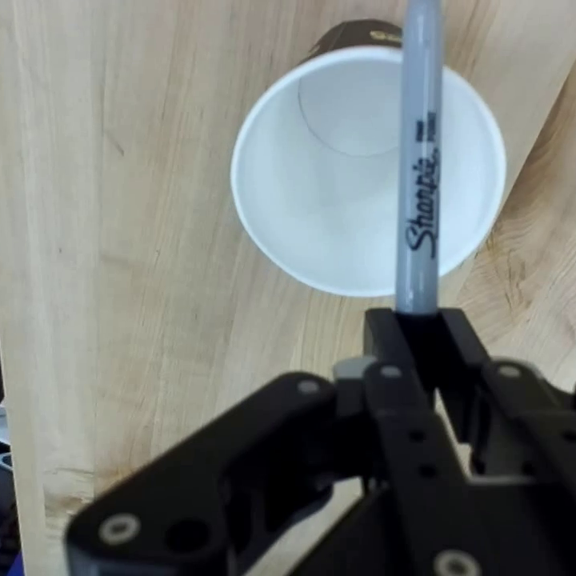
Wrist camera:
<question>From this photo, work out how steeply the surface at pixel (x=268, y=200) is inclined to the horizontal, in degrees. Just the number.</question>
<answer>85</answer>
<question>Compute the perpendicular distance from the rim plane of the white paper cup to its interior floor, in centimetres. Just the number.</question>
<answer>11</answer>
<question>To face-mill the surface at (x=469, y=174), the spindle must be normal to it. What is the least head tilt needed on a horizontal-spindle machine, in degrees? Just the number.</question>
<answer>37</answer>
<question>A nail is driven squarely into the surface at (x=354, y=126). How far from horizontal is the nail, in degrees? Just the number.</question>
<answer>87</answer>
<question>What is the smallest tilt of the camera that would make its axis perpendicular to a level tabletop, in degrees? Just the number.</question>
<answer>37</answer>
